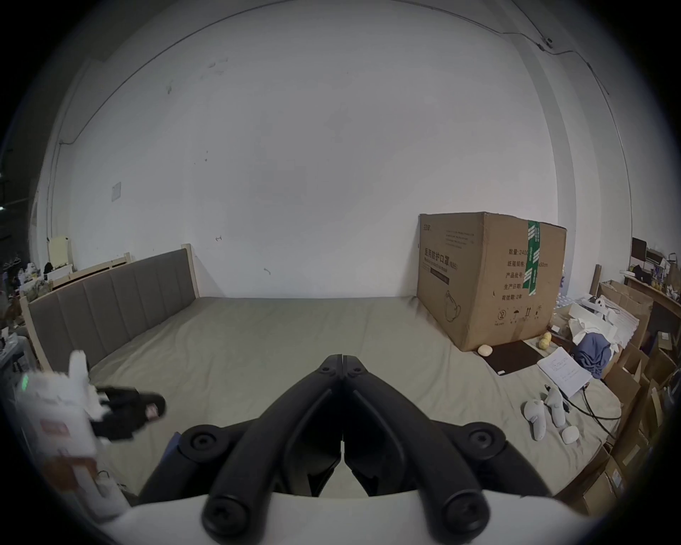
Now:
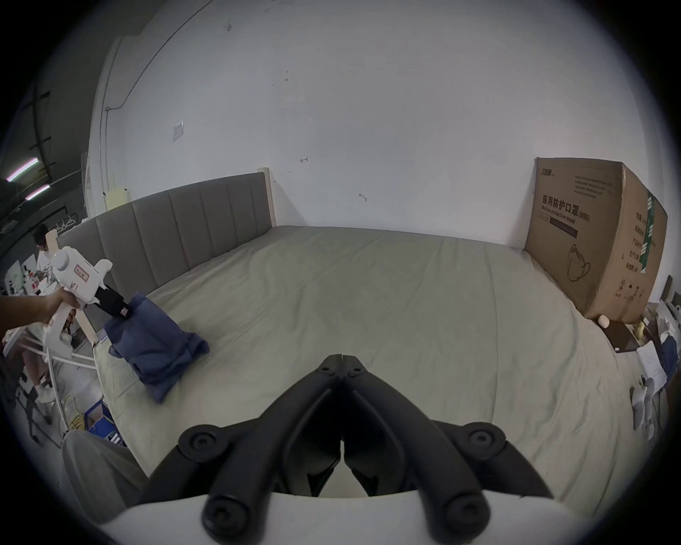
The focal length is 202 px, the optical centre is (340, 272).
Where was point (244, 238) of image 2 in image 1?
[172, 310]
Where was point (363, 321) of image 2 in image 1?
[250, 382]
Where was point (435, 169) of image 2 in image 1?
[325, 242]
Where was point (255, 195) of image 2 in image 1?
[179, 271]
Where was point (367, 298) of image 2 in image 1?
[256, 364]
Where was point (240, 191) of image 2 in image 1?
[166, 268]
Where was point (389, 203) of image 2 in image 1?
[290, 274]
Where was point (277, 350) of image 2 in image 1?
[195, 403]
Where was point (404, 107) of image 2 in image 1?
[298, 189]
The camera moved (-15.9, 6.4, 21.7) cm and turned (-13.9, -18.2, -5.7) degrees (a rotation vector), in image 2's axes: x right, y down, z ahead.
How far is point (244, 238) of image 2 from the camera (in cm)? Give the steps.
Same point in image 1: (172, 310)
Lens distortion: too large to triangulate
Depth by eye ~ 101.8 cm
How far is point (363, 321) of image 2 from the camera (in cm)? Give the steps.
Same point in image 1: (250, 382)
Lens distortion: too large to triangulate
Depth by eye ~ 41.6 cm
